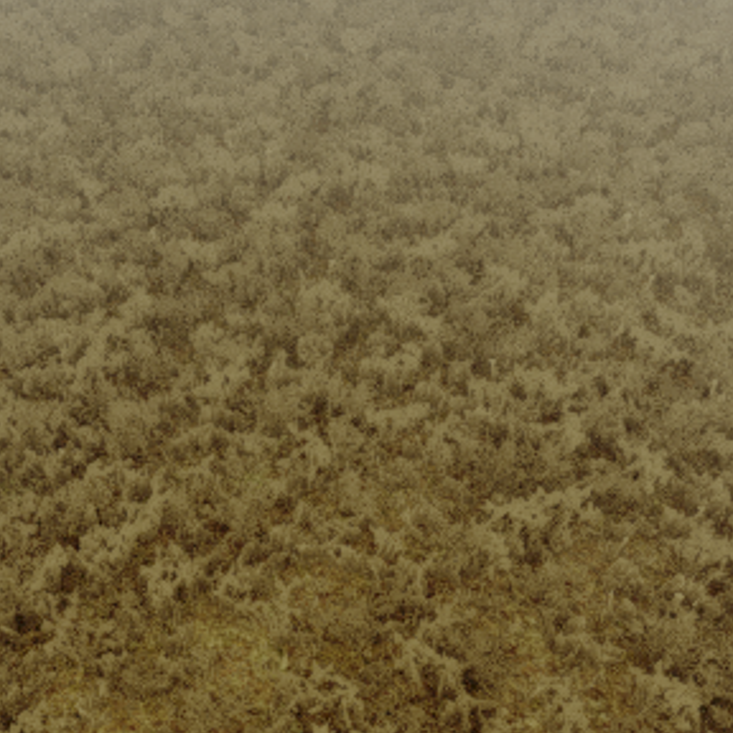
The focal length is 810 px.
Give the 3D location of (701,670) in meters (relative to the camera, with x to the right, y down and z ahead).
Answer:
(2.57, 2.40, 6.61)

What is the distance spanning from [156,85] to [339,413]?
7.30m

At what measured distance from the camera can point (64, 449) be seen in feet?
25.3

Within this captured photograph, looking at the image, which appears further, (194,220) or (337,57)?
(337,57)

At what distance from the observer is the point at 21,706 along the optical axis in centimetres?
612

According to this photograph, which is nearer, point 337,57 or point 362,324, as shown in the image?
point 362,324

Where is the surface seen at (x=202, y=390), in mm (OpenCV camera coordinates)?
(-1723, 263, 8209)

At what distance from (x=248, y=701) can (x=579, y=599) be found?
2.92 meters

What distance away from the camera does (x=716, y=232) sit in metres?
10.5

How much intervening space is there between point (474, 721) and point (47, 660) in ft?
11.2

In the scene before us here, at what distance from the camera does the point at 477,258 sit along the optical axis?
10142mm

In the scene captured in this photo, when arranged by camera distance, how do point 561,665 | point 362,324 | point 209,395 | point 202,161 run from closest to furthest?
point 561,665 < point 209,395 < point 362,324 < point 202,161

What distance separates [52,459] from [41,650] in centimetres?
191

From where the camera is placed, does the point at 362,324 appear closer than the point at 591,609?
No

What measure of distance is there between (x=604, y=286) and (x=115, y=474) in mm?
6406

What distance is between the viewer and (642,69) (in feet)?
46.1

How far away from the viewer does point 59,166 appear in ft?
36.4

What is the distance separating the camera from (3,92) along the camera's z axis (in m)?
12.5

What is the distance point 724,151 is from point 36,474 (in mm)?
10593

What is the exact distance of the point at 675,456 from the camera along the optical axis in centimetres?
838

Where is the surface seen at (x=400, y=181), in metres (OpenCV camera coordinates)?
(0.40, -2.49, 11.34)

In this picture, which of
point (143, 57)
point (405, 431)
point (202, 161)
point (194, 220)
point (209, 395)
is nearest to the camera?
point (209, 395)

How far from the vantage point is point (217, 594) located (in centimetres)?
677
